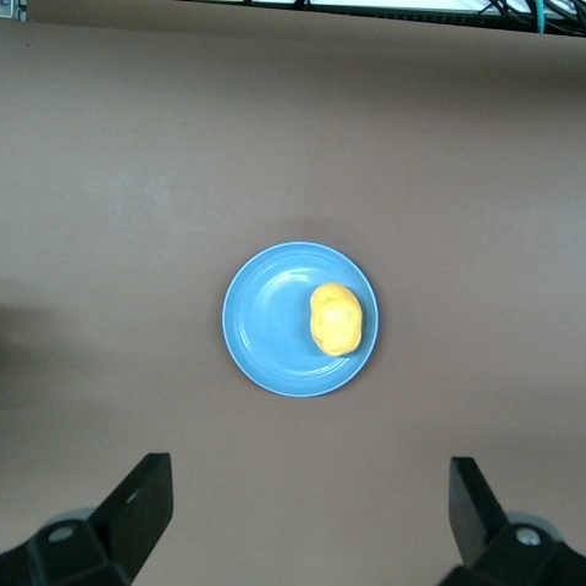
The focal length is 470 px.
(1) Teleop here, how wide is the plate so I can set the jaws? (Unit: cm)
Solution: 20 cm
